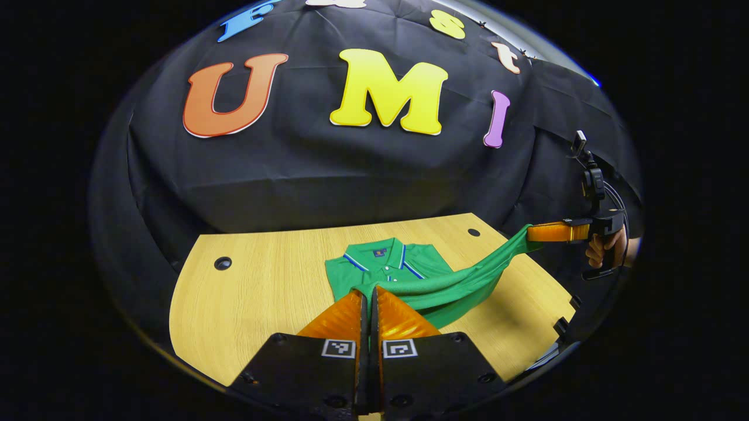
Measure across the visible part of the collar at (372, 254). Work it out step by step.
Actual size ≈ 15.6 cm
Endpoints: (343, 256), (405, 252)
Apparent size = √((405 − 343)² + (256 − 252)²) = 62 px
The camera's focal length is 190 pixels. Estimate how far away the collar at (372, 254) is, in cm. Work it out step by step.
Depth = focal length × actual size ÷ apparent size = 190 × 15.6 ÷ 62 = 47.8 cm
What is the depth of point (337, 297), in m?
0.319
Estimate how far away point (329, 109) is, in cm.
39.4
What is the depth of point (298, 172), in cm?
45.2
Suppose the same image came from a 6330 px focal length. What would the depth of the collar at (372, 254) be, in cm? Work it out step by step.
Depth = focal length × actual size ÷ apparent size = 6330 × 15.6 ÷ 62 = 1592.7 cm
